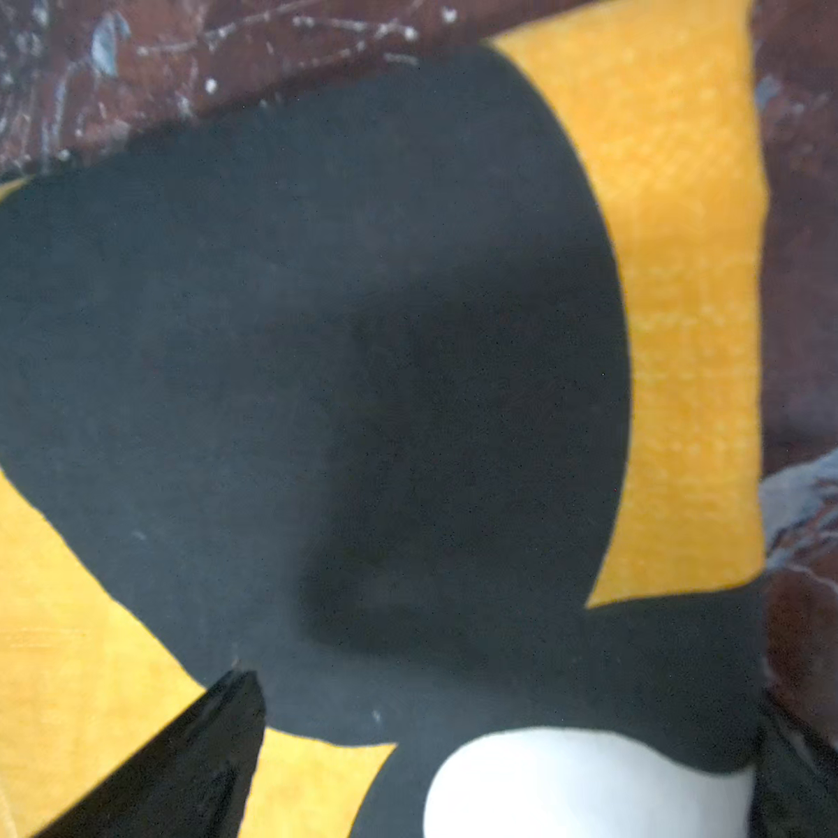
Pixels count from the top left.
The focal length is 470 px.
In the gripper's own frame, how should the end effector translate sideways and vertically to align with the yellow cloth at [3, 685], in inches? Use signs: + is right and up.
-6.1, -1.9
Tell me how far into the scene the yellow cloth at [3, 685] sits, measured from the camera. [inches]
5.8
